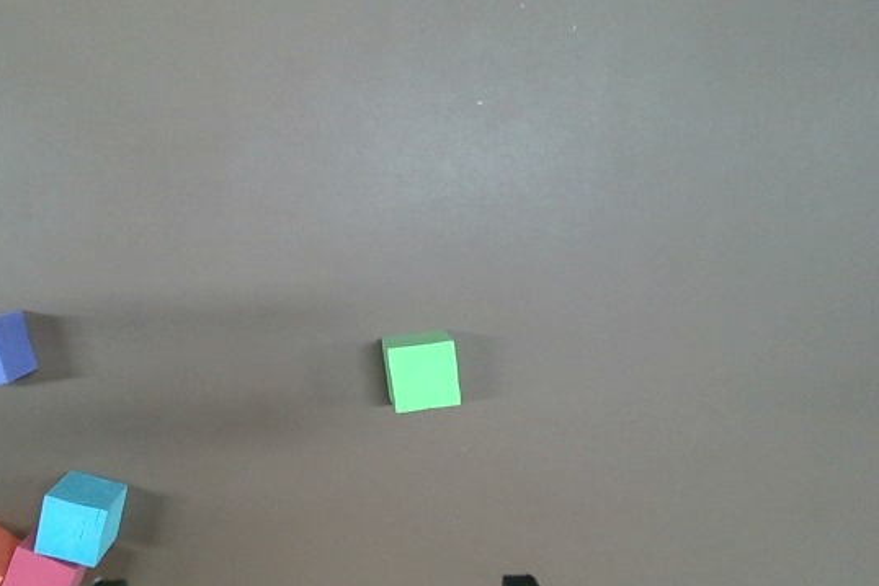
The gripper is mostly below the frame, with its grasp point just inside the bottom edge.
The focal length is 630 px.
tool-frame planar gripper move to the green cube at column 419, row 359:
right by 66 millimeters, then up by 10 millimeters
